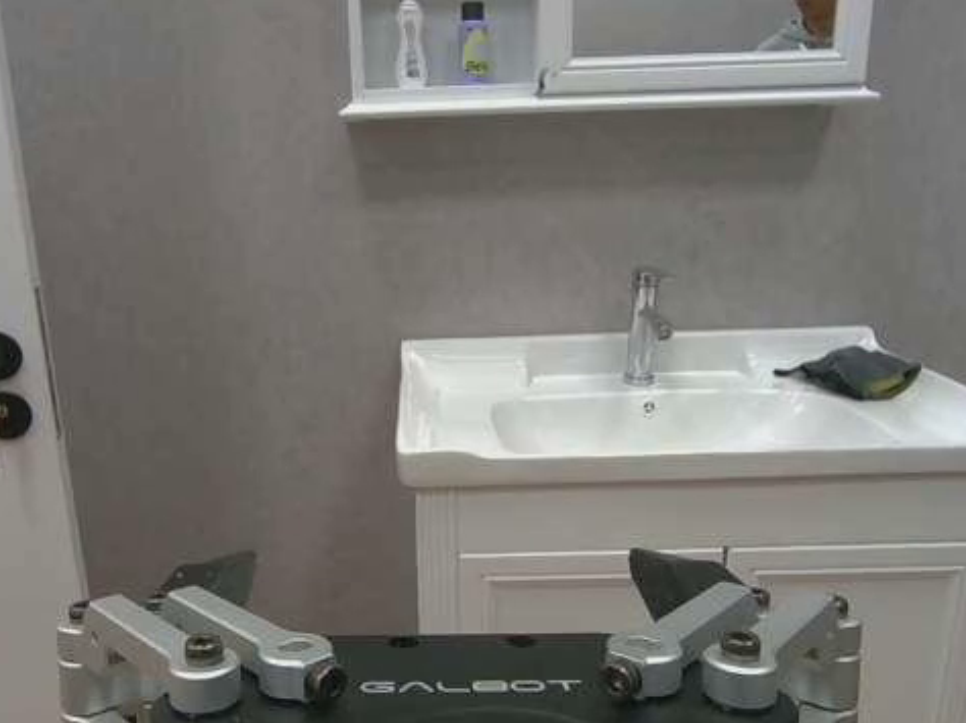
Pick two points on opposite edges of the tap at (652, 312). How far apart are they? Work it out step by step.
Real span ≈ 19.8 cm
Edges: (646, 386), (656, 267)
Span in the image = √((656 − 646)² + (386 − 267)²) = 119 px
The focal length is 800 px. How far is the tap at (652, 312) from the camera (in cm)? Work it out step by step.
Distance from the camera = focal length × real span ÷ span in the image = 800 × 19.8 ÷ 119 = 133.1 cm
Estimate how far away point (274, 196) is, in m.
1.32
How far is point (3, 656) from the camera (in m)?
0.90
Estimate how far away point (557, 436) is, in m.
1.28
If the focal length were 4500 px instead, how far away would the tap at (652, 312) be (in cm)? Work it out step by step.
Distance from the camera = focal length × real span ÷ span in the image = 4500 × 19.8 ÷ 119 = 748.7 cm
